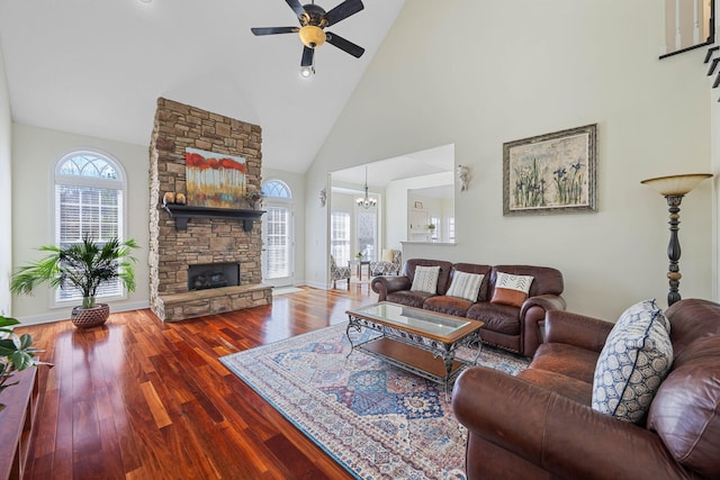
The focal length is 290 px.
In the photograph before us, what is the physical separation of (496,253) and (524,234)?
0.44 metres

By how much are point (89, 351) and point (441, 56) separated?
5942 mm

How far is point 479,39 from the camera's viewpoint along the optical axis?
4094 millimetres

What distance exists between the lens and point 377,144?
5.47m

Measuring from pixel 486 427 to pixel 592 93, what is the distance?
3836mm

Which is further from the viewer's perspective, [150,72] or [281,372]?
[150,72]

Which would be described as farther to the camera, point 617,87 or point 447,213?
point 447,213

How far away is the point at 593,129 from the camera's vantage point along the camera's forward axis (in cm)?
330

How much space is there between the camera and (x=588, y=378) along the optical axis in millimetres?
1666

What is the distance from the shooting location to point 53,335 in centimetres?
371

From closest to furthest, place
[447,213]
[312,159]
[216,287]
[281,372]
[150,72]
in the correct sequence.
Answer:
[281,372] < [150,72] < [216,287] < [312,159] < [447,213]

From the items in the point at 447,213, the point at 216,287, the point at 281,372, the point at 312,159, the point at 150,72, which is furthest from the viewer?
the point at 447,213

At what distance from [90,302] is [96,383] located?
2.19 metres

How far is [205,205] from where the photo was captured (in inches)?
197

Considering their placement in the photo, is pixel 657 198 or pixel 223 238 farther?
pixel 223 238

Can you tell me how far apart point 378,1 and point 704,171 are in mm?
4547

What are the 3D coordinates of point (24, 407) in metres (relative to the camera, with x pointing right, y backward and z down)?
(-1.79, -1.57, 0.89)

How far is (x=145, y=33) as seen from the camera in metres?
3.71

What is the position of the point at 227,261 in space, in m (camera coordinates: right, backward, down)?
(-2.40, -5.36, 0.39)

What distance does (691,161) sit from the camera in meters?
2.83

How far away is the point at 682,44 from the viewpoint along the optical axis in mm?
2816

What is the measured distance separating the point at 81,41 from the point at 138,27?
672 mm

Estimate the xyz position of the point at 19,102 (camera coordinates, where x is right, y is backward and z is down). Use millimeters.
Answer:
(-4491, -3891, -1811)
